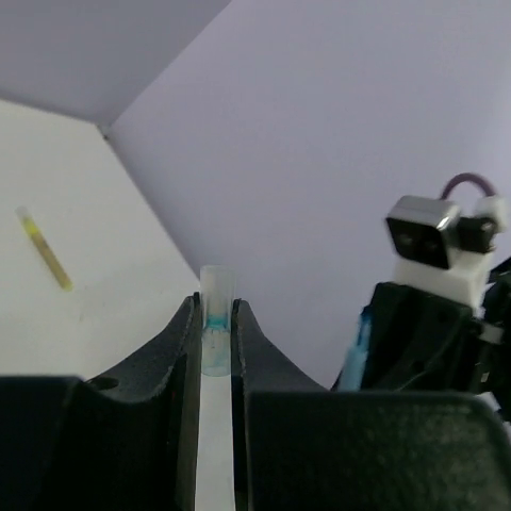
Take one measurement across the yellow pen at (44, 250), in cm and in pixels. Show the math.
Real span ≈ 12.0 cm
Endpoints: (19, 209), (69, 289)
Span in the image = sqrt((69 - 19)^2 + (289 - 209)^2) = 94 px
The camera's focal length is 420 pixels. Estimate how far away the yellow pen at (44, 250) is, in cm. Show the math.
Distance = focal length * real span / span in the image = 420 * 12.0 / 94 = 53.6 cm
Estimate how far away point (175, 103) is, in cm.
81.6
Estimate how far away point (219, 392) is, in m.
0.631
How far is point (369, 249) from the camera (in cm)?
72.5
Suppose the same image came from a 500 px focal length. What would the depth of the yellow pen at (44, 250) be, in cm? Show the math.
Distance = focal length * real span / span in the image = 500 * 12.0 / 94 = 63.8 cm
